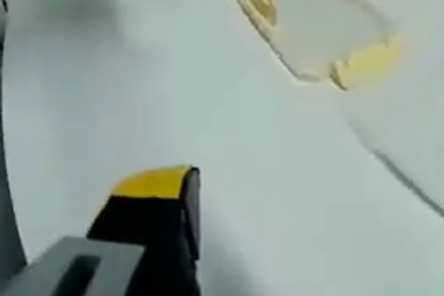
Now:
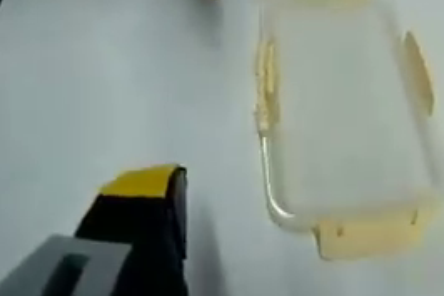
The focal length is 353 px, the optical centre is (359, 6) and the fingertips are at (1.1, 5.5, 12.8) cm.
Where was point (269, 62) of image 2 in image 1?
out of view
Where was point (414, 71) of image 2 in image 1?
out of view
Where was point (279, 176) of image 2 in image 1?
[286, 55]
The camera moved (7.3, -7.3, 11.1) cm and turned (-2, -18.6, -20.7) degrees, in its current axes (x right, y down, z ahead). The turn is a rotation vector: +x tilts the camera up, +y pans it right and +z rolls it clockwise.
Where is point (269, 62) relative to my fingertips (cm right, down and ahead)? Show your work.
In image 1: out of view, so can't triangulate
Depth ≈ 20.1 cm
Right of the camera ≈ -5.3 cm
Down from the camera ≈ 3.3 cm
Offset = (right, down, depth) − fingertips = (-5.3, 3.3, 20.1) − (1.1, 5.5, 12.8) = (-6.4, -2.2, 7.3) cm
If I closed now, would that point be between the fingertips? no
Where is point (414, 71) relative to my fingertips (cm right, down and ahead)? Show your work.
In image 1: out of view, so can't triangulate
Depth ≈ 23.3 cm
Right of the camera ≈ 3.8 cm
Down from the camera ≈ 4.4 cm
Offset = (right, down, depth) − fingertips = (3.8, 4.4, 23.3) − (1.1, 5.5, 12.8) = (2.7, -1.1, 10.5) cm
If I closed now, would that point be between the fingertips? no
